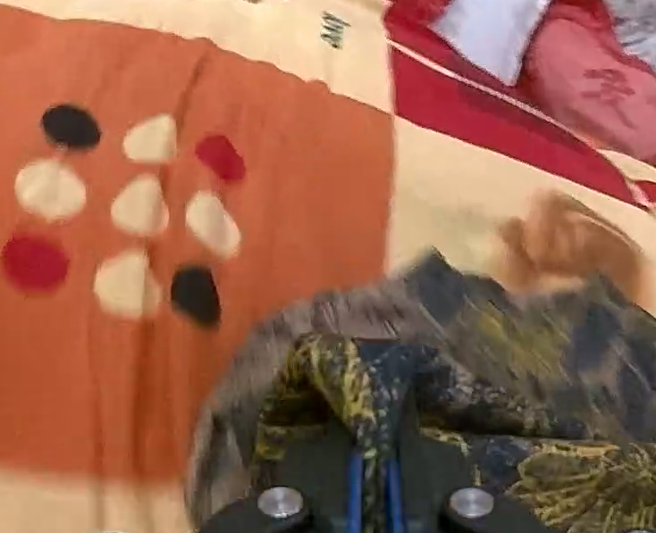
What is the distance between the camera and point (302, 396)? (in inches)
4.7
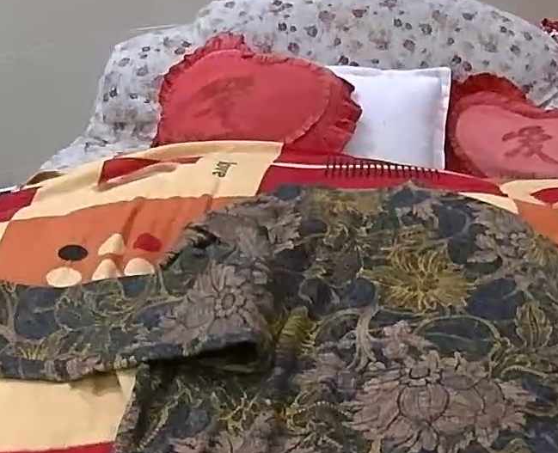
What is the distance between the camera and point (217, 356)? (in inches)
15.5
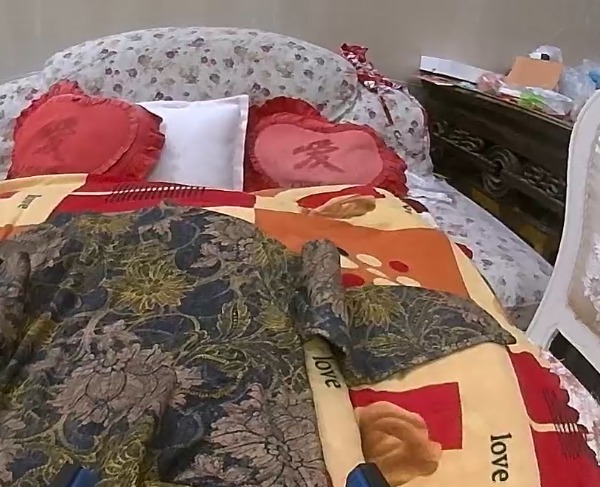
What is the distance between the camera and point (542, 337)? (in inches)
28.6
